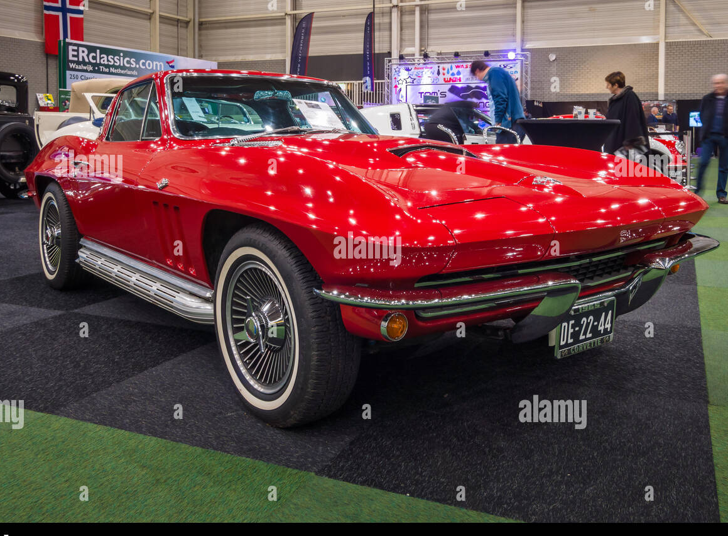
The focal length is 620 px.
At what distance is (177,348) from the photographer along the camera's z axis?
9.74 feet

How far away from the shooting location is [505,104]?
6477 mm

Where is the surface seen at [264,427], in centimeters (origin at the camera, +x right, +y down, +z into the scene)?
(-35, 55, 216)

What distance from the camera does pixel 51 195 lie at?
3904mm

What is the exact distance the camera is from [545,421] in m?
2.20

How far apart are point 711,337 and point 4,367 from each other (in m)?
3.36

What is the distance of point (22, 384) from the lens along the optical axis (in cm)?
251

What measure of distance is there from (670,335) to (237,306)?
87.8 inches

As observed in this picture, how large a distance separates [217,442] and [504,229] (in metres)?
1.15

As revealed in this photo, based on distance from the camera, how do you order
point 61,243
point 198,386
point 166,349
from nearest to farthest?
point 198,386 → point 166,349 → point 61,243

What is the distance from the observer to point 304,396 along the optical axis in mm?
1967

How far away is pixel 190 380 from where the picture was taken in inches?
101

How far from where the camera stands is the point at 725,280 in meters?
4.43

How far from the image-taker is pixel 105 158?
327 cm

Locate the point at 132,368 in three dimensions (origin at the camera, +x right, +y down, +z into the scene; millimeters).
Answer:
(-1003, 438, 2696)

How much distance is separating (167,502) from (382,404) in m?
0.89

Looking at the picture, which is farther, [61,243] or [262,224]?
[61,243]

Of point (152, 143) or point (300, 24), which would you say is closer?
point (152, 143)

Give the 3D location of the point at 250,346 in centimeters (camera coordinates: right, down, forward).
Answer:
(-42, 29, 232)

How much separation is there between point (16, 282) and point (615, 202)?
12.7ft

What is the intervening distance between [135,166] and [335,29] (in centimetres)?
2124

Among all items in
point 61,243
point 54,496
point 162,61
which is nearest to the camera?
point 54,496

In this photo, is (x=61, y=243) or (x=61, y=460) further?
(x=61, y=243)
